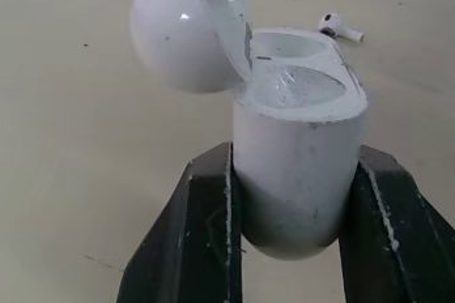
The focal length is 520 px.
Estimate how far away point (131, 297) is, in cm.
6.4
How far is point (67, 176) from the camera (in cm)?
18.2
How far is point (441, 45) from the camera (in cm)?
32.3
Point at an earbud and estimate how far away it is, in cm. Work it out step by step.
Location: (336, 22)
Endpoints: (321, 19), (361, 39)
Size in pixels = √((361 - 321)² + (39 - 19)²) = 45 px
Actual size ≈ 2.7 cm
Distance = focal length · actual size / size in pixels = 520 · 2.7 / 45 = 31.2 cm
